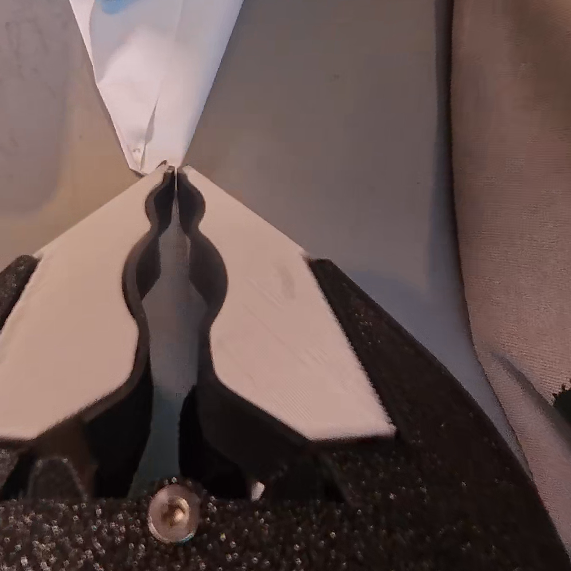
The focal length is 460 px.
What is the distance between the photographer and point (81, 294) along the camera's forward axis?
0.269 ft

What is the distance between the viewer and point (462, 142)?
207 mm

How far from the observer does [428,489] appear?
0.224 ft

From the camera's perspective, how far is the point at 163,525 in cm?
5.7

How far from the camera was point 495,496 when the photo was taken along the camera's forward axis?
0.069 m

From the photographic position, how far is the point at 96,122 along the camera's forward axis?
142 mm

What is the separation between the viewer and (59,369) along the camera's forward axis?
0.069 m

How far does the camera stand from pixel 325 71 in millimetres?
189

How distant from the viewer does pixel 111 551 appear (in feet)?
0.165
